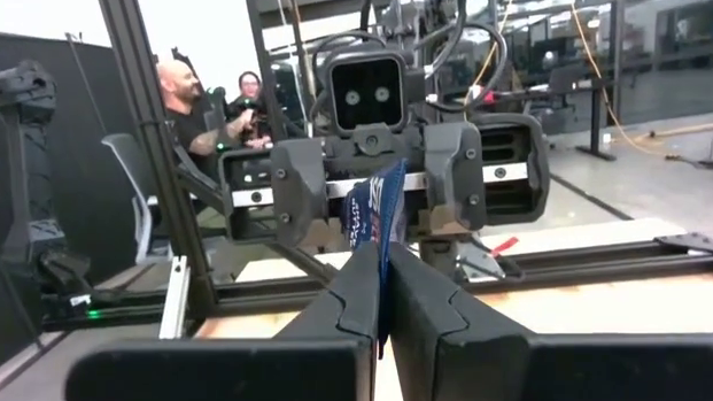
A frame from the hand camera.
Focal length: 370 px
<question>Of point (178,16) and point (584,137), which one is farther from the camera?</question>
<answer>point (584,137)</answer>
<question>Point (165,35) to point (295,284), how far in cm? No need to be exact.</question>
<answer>~353 cm</answer>
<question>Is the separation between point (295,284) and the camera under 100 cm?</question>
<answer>yes</answer>
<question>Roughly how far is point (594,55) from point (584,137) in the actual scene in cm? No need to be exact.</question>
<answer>~86 cm</answer>
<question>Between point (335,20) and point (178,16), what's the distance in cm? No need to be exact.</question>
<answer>~145 cm</answer>
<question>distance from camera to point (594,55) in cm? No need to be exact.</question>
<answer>~394 cm</answer>
